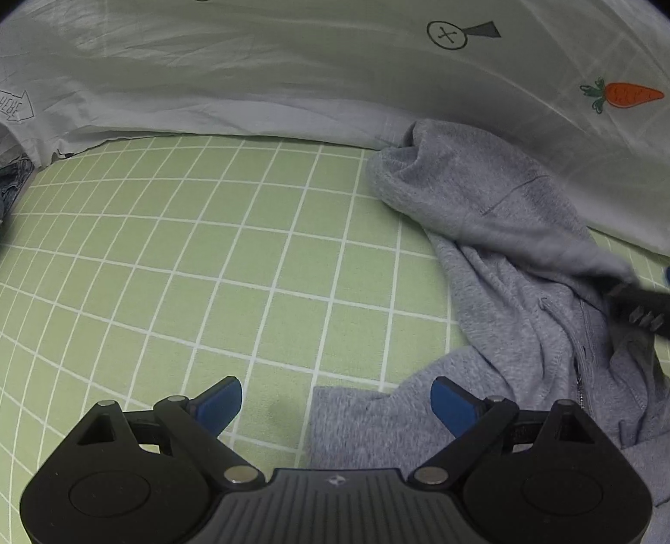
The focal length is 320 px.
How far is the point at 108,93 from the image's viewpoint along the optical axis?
0.838 ft

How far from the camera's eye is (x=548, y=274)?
185 mm

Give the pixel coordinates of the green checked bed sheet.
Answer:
(185,258)

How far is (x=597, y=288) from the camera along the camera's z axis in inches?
7.37

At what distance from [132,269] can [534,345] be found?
0.270m

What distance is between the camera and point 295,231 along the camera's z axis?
224mm

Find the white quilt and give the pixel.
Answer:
[292, 70]

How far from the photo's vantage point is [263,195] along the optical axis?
0.243 m

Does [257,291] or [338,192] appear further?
[338,192]

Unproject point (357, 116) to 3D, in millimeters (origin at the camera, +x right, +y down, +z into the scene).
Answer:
(19, -137, 257)

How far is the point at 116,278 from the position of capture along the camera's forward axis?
20.3 cm

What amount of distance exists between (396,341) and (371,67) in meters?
0.204

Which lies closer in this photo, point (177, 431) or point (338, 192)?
point (177, 431)

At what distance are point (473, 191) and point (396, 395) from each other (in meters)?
0.156

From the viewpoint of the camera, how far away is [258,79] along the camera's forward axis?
0.799 ft

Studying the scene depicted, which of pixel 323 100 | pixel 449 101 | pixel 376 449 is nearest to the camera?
pixel 376 449

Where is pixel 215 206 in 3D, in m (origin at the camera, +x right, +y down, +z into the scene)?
(-0.093, -0.053, 0.237)

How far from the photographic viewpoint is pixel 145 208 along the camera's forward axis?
238 millimetres

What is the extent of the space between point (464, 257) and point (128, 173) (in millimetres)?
315
